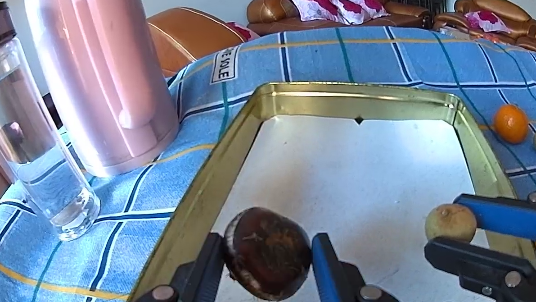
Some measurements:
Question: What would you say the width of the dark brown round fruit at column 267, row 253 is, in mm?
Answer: Around 40 millimetres, I'd say.

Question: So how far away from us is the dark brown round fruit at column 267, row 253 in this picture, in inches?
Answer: Roughly 4 inches.

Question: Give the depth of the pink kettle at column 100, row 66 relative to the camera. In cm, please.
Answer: Close to 20 centimetres.

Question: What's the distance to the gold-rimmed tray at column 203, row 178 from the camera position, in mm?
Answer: Roughly 172 millimetres.

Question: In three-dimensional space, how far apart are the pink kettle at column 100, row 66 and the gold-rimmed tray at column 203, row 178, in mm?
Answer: Straight line: 146 millimetres.

